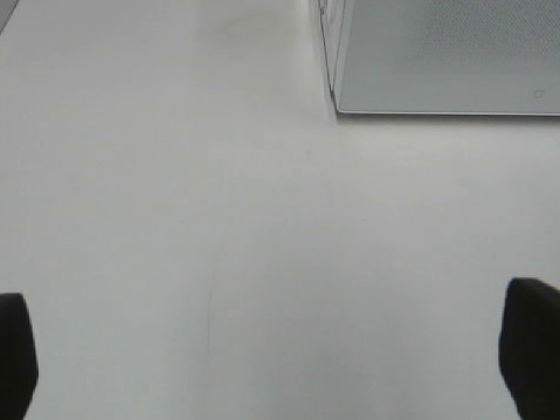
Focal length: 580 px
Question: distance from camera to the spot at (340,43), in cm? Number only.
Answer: 48.2

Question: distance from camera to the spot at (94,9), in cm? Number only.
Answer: 65.0

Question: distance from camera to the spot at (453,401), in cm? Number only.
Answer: 37.9

